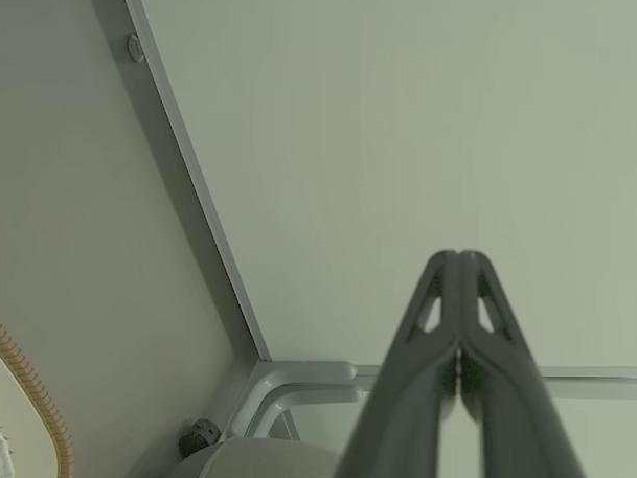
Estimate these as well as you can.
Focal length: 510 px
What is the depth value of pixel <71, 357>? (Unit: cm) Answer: 69.4 centimeters
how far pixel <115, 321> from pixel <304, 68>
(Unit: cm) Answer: 42.3 centimeters
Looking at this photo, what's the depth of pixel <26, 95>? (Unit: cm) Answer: 64.2 centimeters
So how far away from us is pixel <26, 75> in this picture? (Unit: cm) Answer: 64.3 centimeters
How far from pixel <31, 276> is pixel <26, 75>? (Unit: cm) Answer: 22.3 centimeters
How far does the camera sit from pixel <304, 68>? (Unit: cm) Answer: 66.8 centimeters
